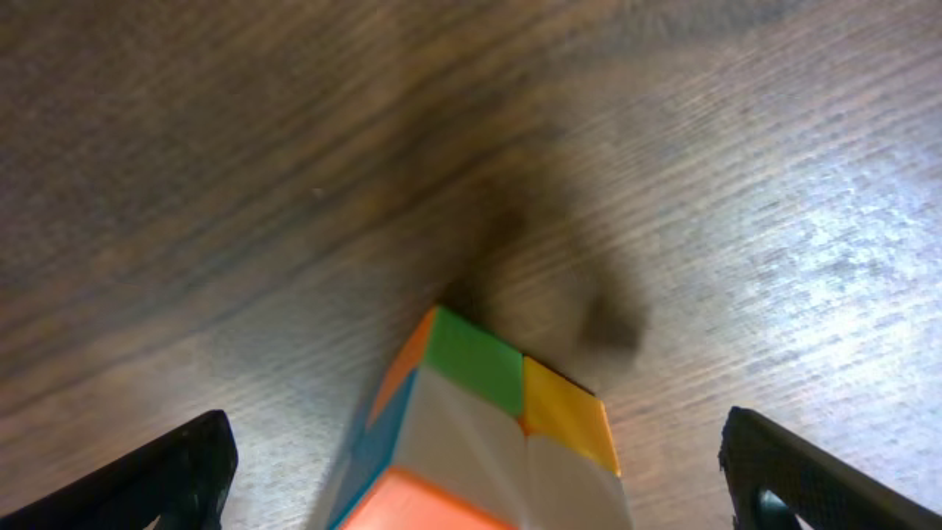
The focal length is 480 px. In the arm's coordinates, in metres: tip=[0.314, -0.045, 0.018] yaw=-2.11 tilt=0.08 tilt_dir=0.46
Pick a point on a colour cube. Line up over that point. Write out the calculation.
Colour cube: at (479, 454)
Going straight down, the gripper lands at: (475, 358)
Error right in the picture ≈ 0.003 m
Error up in the picture ≈ 0.005 m (as if seen from straight overhead; perspective puts the point's pixel below the landing spot)
Picture right, in the arm's axes = (cos(yaw), sin(yaw)) = (cos(-2.11), sin(-2.11)) = (-0.513, -0.858)
Picture up, in the arm's axes = (-sin(yaw), cos(yaw)) = (0.858, -0.513)
Move = error right · picture right + error up · picture up = 0.003 · (-0.513, -0.858) + 0.005 · (0.858, -0.513) = (0.003, -0.005) m
Target = tip + move = (0.314, -0.045) + (0.003, -0.005) = (0.317, -0.050) m
Distance to move = √(0.003² + (-0.005)²) = 0.006 m
Lined up already (within 0.02 m)? 0.006 < 0.02, so yes
